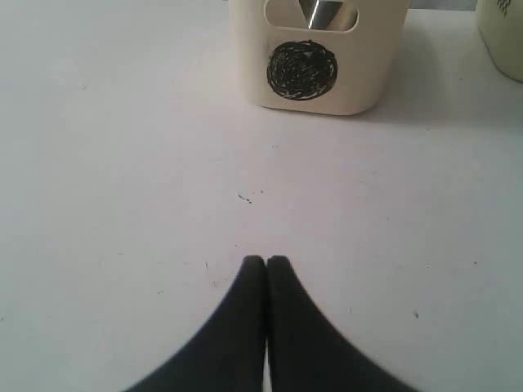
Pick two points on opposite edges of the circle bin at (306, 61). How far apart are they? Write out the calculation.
Real size ≈ 14.7 cm
Edges: (238, 57), (391, 57)
Size in pixels = 391 − 238 = 153 px
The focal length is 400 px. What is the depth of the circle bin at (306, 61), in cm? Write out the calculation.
Depth = focal length × real size ÷ size in pixels = 400 × 14.7 ÷ 153 = 38.4 cm
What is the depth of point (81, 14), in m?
0.625
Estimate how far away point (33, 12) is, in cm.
62.8
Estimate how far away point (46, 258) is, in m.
0.285
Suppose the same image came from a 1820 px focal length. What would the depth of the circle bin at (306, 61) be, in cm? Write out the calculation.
Depth = focal length × real size ÷ size in pixels = 1820 × 14.7 ÷ 153 = 174.9 cm
